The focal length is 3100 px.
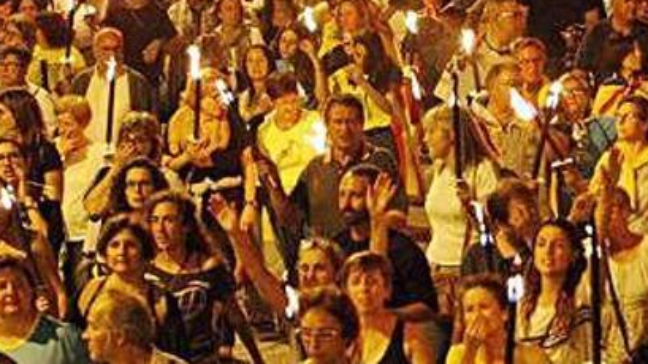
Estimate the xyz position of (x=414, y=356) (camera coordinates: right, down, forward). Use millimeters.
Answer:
(279, 542, 9591)

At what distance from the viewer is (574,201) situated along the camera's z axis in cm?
1217

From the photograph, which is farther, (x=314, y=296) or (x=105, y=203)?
(x=105, y=203)

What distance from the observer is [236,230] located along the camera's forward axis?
39.4ft

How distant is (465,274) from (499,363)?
226 cm

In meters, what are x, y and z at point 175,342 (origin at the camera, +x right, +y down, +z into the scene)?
(-0.48, 0.52, 10.08)

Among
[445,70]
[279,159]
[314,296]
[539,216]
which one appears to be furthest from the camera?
[445,70]

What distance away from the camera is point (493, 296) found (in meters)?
9.08

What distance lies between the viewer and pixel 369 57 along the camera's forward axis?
15.9m

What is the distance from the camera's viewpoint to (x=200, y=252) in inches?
419

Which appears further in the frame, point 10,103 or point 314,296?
point 10,103

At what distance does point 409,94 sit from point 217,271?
16.7ft

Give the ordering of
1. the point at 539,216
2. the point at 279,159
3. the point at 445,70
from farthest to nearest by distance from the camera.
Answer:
the point at 445,70 > the point at 279,159 > the point at 539,216

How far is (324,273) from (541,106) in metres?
3.85

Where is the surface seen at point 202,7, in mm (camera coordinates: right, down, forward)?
(-747, -1073, 19031)

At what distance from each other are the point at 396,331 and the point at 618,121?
3.01 meters

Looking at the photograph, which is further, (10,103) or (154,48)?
(154,48)

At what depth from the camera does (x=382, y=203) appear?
11.5 meters

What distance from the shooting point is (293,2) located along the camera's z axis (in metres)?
18.8

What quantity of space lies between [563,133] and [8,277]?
15.0 feet

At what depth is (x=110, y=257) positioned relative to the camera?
10.1 meters

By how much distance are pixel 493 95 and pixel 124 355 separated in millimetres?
5474

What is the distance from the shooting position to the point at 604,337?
9939 mm
